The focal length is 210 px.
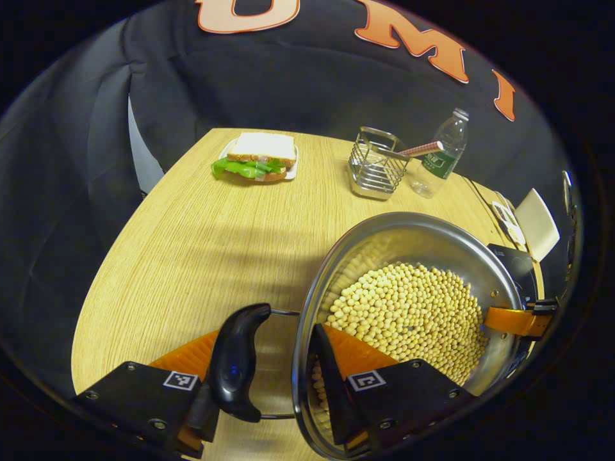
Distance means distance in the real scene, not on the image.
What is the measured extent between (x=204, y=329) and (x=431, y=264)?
26.9 cm

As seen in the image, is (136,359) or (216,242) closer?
(136,359)

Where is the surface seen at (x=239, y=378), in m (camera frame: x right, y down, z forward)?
(-0.028, 0.080, 0.069)

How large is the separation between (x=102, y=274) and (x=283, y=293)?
0.24 metres

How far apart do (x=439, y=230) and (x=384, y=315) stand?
0.12m

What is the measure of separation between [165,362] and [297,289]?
15.4 centimetres

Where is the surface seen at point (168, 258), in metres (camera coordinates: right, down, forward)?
(-0.162, 0.038, 0.198)

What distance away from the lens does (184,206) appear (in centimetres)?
25.6

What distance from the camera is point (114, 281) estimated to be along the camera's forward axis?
0.519 feet

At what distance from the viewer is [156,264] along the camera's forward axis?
7.45 inches

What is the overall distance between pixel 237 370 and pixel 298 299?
128 mm

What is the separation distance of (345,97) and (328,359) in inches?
20.84

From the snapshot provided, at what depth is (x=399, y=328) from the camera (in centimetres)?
16.6

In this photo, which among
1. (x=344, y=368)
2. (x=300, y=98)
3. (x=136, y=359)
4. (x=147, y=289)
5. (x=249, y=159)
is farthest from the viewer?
(x=300, y=98)

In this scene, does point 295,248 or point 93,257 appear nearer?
point 295,248

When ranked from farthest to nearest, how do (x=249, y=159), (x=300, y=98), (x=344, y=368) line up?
(x=300, y=98) → (x=249, y=159) → (x=344, y=368)

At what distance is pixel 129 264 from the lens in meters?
0.18

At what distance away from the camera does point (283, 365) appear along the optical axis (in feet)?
0.50

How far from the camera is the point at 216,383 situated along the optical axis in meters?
0.06

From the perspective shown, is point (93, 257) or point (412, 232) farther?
point (93, 257)

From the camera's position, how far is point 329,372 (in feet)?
0.25

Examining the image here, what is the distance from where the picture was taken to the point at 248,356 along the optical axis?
8.6cm

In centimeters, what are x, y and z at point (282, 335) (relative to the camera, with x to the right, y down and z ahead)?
(-2.0, 11.5, 17.3)
